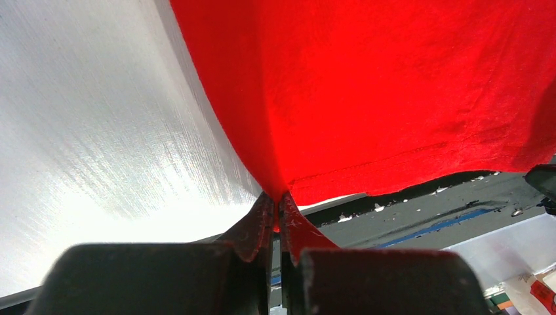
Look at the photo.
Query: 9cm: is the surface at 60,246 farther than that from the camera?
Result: Yes.
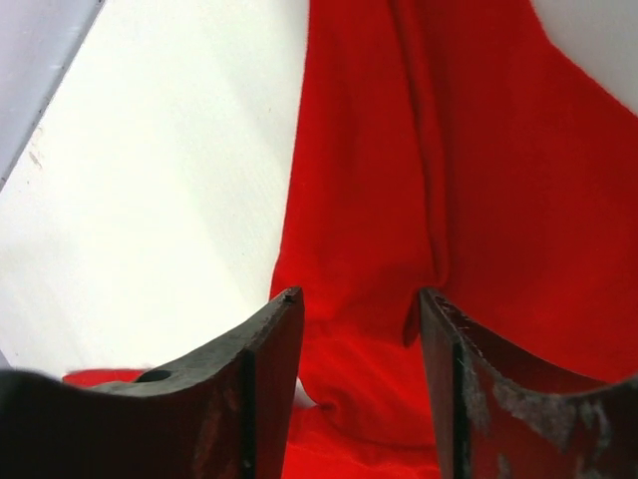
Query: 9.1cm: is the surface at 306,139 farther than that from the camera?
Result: Yes.
